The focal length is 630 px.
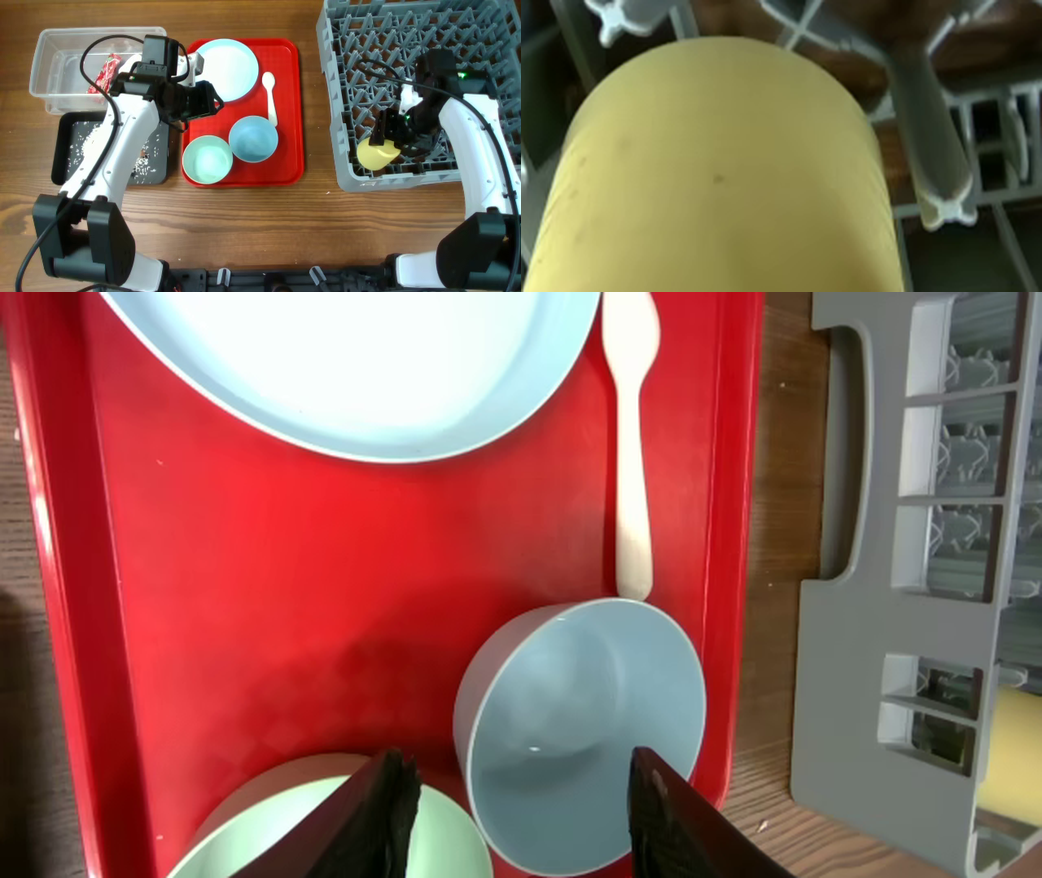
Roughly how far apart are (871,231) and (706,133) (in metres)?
0.03

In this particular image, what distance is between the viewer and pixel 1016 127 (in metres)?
0.20

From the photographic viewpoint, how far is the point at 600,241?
8.2cm

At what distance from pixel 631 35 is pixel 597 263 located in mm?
135

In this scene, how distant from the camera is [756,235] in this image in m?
0.08

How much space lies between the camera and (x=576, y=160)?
99 millimetres

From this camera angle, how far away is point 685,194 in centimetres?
8.4

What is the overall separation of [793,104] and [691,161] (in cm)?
2.3

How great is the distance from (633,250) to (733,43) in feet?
0.15

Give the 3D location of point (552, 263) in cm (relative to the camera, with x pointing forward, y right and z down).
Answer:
(8.5, -3.2, 1.7)

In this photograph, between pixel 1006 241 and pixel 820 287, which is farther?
pixel 1006 241

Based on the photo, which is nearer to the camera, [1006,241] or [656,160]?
[656,160]

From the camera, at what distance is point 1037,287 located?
0.18 m

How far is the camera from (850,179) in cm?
10.0

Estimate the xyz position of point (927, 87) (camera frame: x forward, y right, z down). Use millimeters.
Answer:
(170, 38, -15)

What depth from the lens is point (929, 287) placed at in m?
0.19

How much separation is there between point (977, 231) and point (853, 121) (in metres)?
0.11

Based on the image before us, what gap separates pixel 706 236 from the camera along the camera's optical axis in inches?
3.14

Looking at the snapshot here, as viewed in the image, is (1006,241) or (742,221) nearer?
(742,221)

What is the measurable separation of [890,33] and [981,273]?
77 mm

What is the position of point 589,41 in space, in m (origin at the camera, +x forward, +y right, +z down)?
(0.197, -0.063, -0.034)
